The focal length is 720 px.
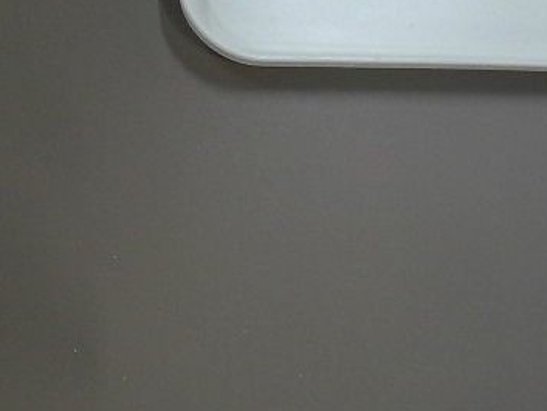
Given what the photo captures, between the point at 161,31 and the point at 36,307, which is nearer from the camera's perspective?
the point at 36,307

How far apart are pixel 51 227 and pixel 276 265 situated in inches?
3.75

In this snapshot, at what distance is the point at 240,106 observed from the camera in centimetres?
33.1

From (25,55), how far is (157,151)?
0.067 m

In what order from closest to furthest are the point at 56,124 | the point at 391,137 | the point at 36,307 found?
the point at 36,307 < the point at 56,124 < the point at 391,137

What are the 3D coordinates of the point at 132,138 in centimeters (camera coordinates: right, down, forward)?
(-6.0, -2.9, 31.3)

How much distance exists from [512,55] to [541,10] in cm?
3.7

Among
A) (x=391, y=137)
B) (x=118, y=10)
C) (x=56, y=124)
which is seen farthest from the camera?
(x=391, y=137)

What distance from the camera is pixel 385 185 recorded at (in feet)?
1.119

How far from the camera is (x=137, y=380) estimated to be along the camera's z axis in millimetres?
288

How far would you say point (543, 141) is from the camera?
1.222 ft

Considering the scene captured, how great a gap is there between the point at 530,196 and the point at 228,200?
0.513 feet

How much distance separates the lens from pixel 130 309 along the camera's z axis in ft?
0.967

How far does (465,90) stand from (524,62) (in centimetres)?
3.6

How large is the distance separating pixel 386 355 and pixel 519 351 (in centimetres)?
7.0

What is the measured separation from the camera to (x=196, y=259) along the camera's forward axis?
1.008 feet

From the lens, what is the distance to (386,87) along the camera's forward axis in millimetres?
355

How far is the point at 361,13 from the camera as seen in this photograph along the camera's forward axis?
36.0cm

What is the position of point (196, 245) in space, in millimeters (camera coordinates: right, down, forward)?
(-33, 17, 309)

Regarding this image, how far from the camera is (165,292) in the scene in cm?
30.0

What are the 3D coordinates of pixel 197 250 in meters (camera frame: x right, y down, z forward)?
(-0.032, 0.019, 0.309)

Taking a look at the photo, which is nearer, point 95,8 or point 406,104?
point 95,8

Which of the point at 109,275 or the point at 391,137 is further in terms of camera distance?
the point at 391,137
